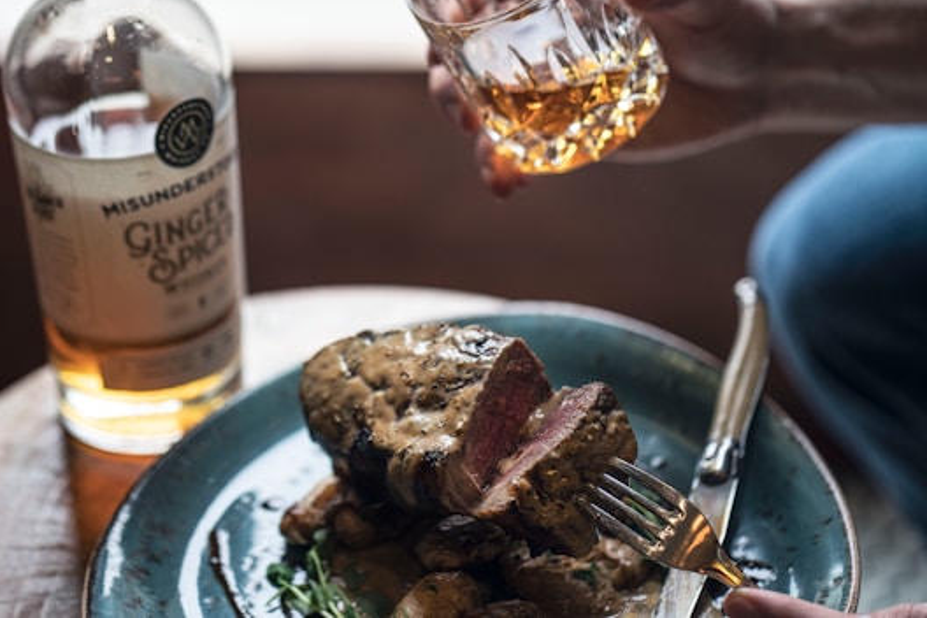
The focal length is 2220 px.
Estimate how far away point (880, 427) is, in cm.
111.9
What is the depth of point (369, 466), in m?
0.791
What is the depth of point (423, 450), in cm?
76.0
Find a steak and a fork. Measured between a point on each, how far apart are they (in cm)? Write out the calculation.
Steak: at (462, 427), depth ≈ 76.1 cm
Fork: at (659, 522), depth ≈ 76.4 cm
Offset in the image plane ≈ 7.5 cm
Depth offset = 76.4 - 76.1 = 0.3 cm
Distance = sqrt(offset in the image plane^2 + depth offset^2) = sqrt(7.5^2 + 0.3^2) = 7.5 cm
